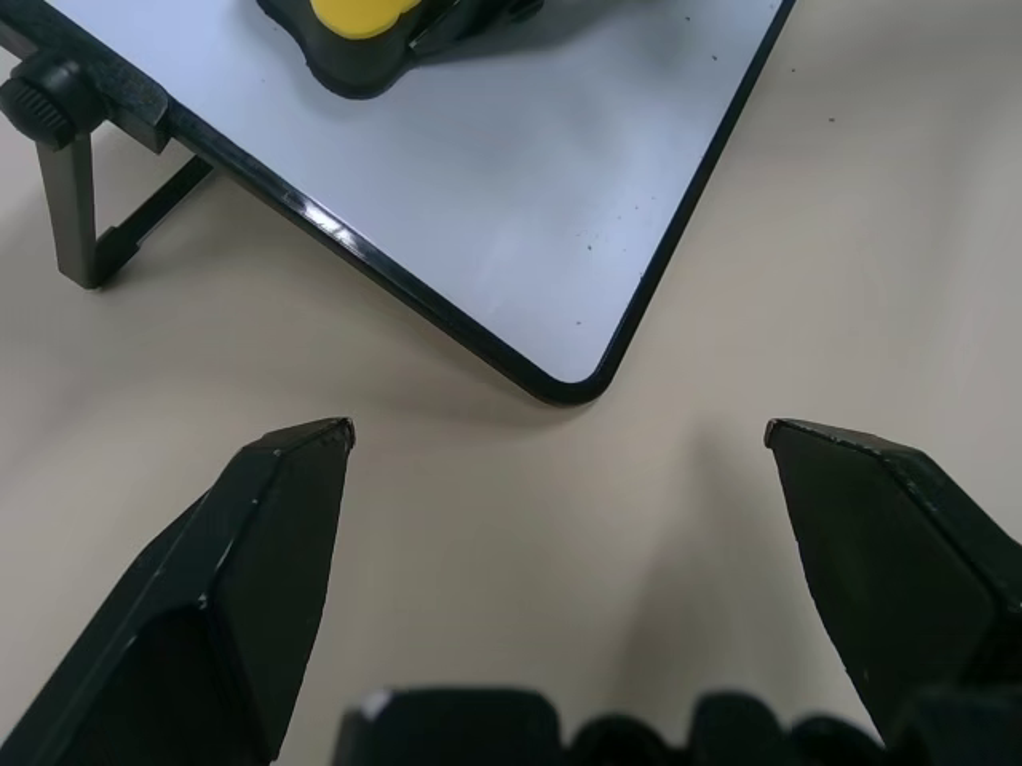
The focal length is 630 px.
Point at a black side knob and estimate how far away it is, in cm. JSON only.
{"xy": [51, 102], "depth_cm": 10.1}
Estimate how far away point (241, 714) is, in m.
0.06
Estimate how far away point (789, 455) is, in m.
0.10
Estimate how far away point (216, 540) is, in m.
0.06
